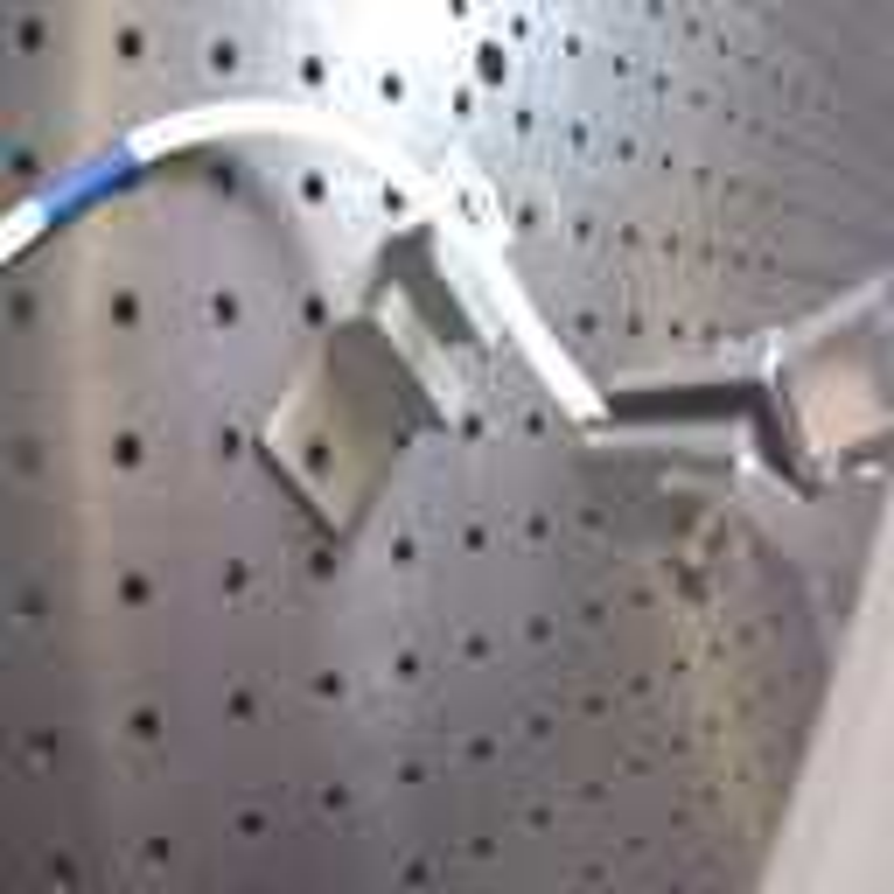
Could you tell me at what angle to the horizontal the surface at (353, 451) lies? 2°
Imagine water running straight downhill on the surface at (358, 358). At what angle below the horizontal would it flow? 87°
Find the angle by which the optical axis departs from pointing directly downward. 35°
